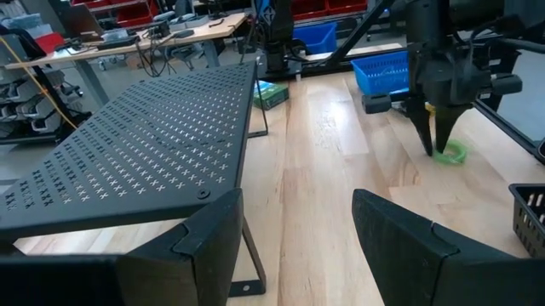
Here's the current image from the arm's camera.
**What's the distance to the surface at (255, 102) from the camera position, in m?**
Roughly 0.624 metres from the viewpoint.

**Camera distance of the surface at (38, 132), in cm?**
It's 252.7 centimetres away.

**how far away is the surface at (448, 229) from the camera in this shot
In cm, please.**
Somewhere near 7.0 centimetres.

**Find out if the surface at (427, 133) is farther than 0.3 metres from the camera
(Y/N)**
Y

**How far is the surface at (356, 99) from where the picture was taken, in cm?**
Depth: 57.1 centimetres.

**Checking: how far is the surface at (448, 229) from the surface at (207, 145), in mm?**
Approximately 213 millimetres.

